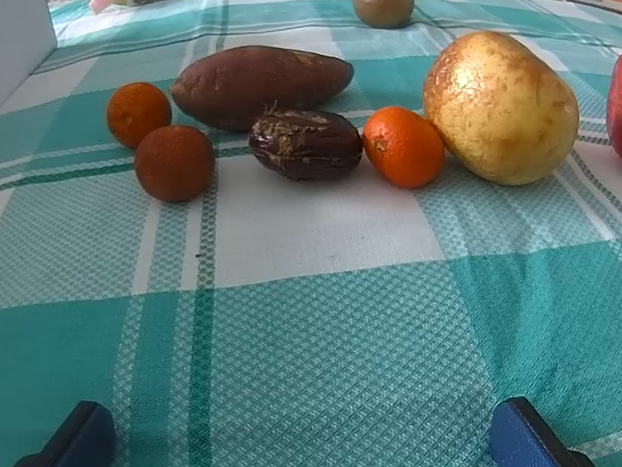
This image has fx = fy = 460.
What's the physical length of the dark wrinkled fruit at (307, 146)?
43 millimetres

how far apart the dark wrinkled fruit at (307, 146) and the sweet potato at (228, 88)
52 millimetres

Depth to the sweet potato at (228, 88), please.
189 millimetres

